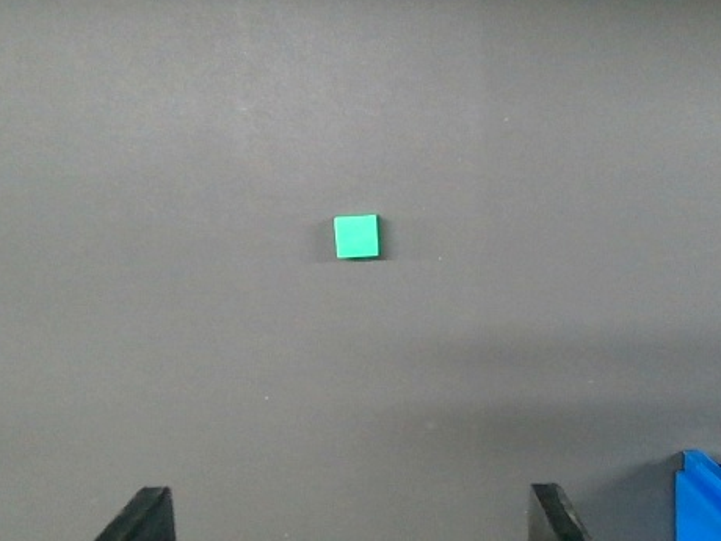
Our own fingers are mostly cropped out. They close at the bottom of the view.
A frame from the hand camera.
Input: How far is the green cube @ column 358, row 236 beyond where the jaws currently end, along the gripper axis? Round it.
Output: 39 centimeters.
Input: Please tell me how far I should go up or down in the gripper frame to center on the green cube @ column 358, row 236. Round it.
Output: 8 centimeters up.
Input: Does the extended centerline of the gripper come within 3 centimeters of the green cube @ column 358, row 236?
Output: No.
